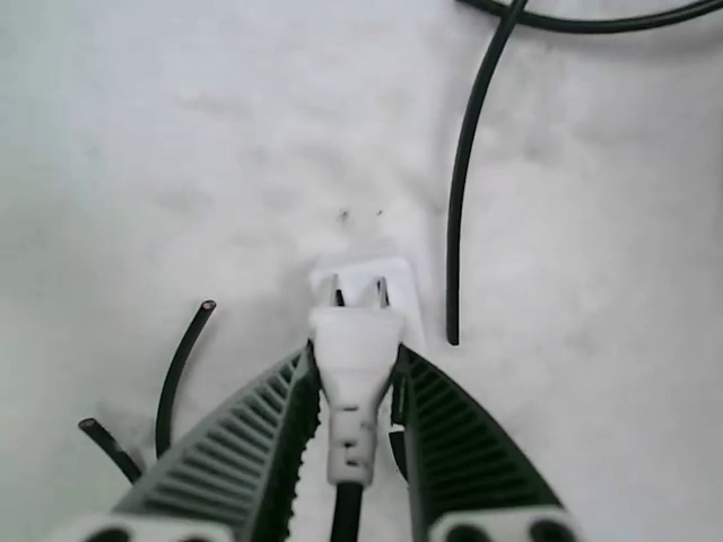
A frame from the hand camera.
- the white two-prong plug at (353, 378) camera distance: 120 mm
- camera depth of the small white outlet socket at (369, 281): 157 mm
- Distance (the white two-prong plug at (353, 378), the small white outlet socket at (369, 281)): 43 mm
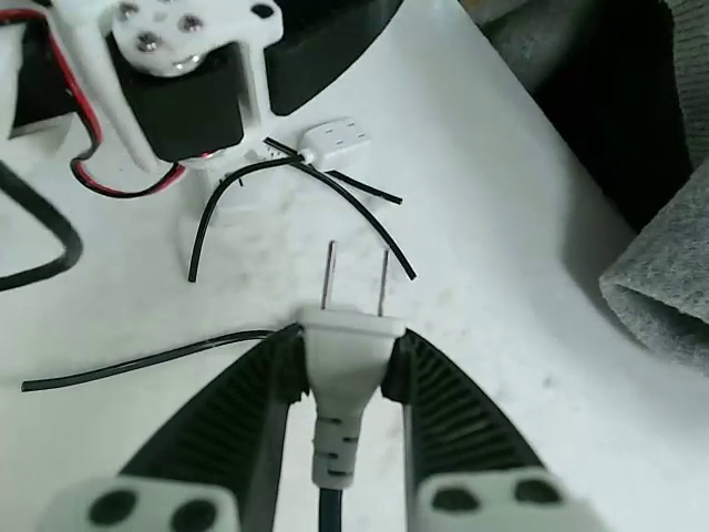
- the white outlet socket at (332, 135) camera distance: 362 mm
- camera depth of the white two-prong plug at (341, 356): 128 mm
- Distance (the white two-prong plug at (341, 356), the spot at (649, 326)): 317 mm
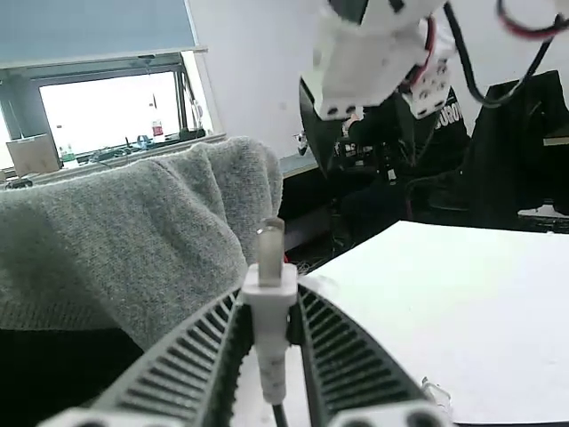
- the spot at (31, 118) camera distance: 2484 mm
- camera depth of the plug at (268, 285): 120 mm
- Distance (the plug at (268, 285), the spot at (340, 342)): 30 mm
